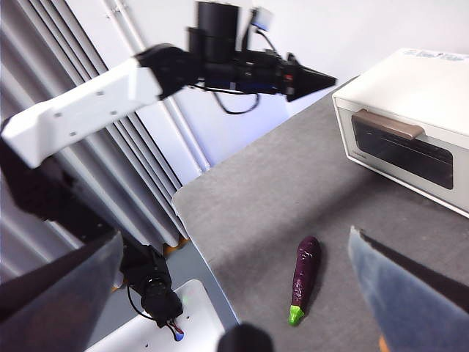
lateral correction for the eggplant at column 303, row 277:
right
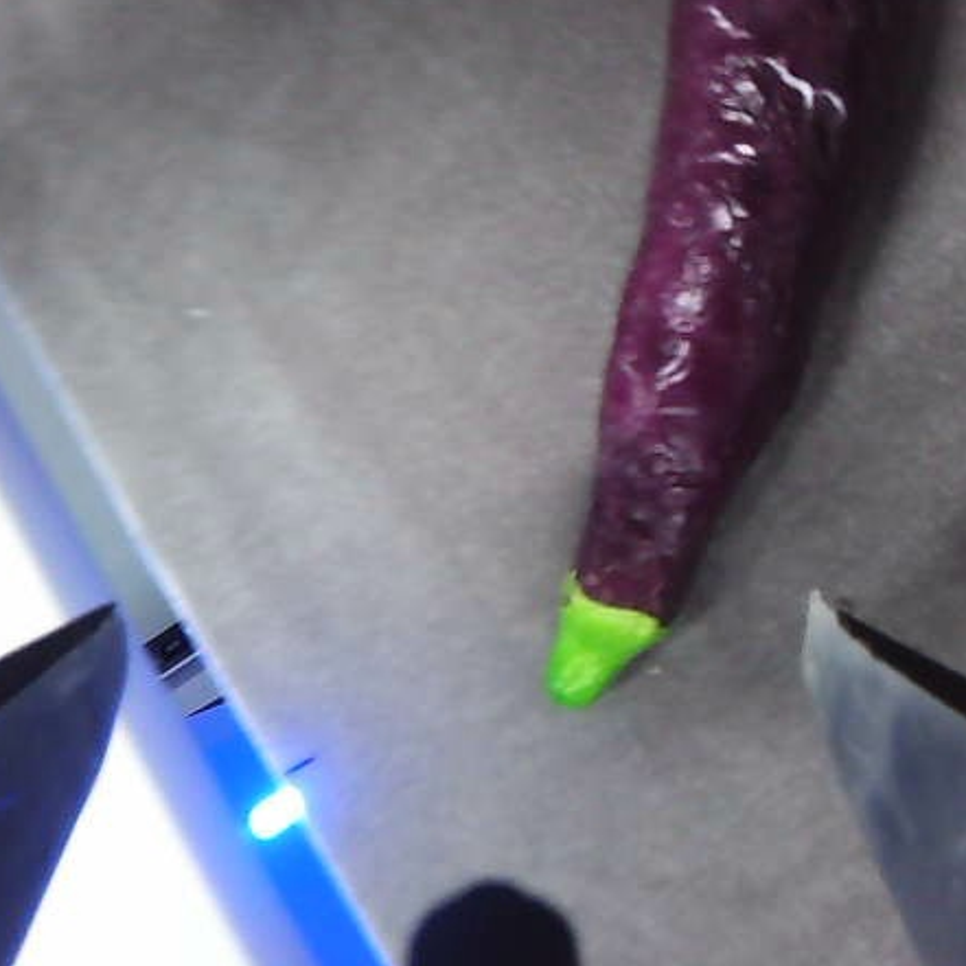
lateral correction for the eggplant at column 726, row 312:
right
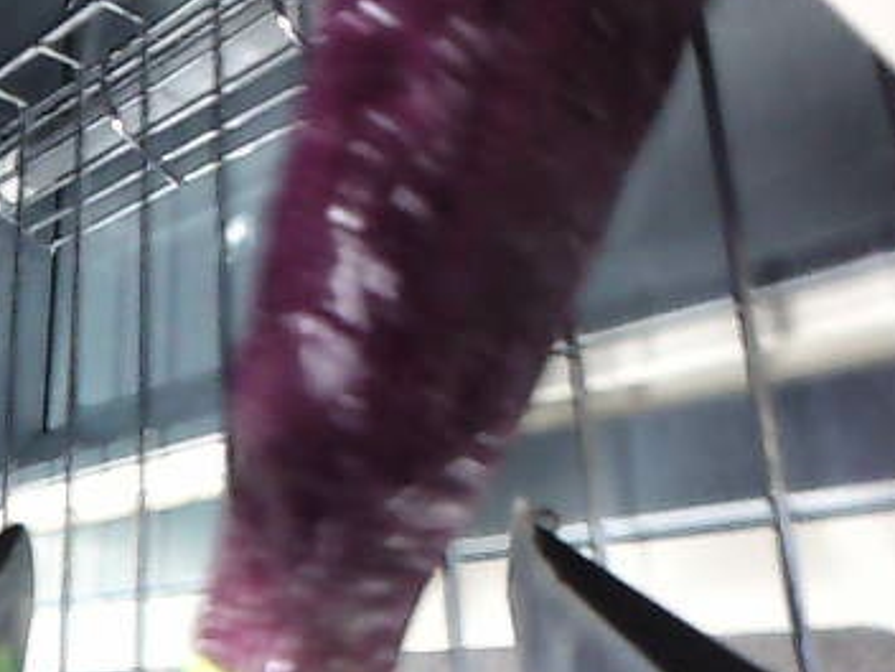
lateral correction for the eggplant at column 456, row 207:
right
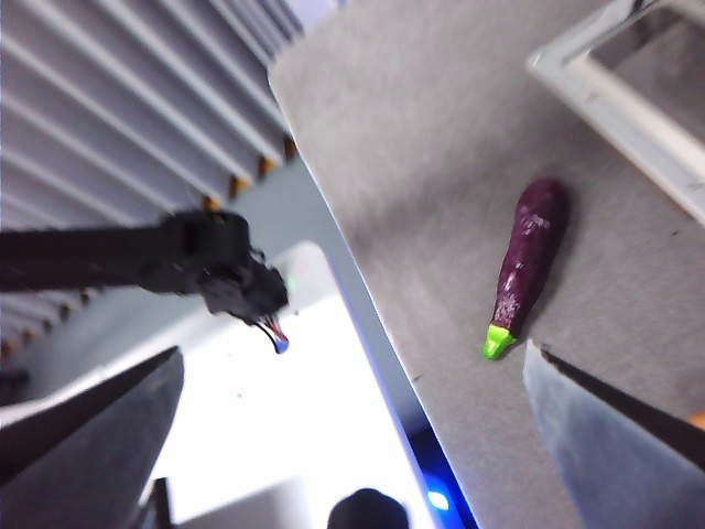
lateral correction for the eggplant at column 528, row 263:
right
